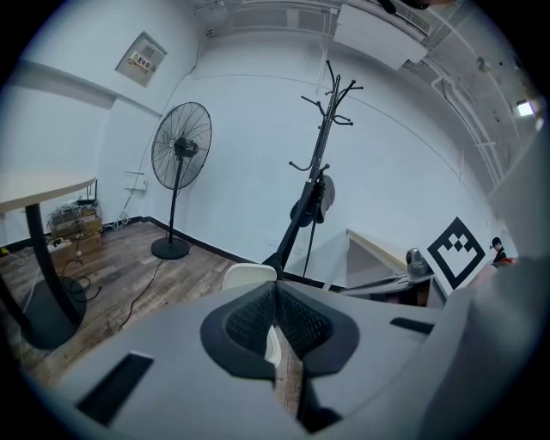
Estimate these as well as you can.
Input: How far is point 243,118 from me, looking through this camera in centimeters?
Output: 118.8
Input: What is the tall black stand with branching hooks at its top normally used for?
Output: Hanging coats, hats and bags
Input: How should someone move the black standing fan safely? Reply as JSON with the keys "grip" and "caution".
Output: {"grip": "Hold it by the pole", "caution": "Switch it off and unplug it first, and keep fingers away from the blades"}
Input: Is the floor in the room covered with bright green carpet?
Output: No, the floor has a brownish-grey wood-plank look.
